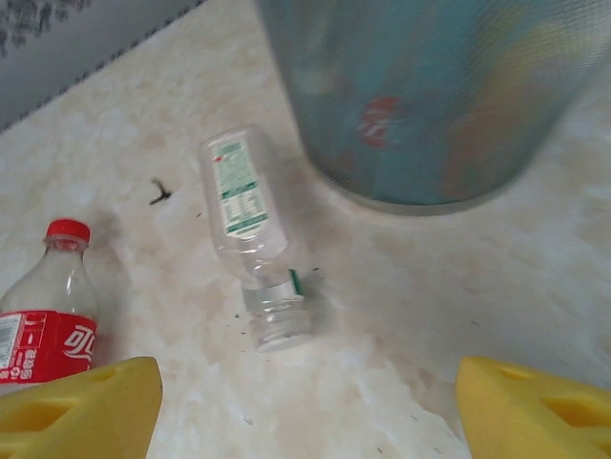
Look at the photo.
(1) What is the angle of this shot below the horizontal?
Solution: 60°.
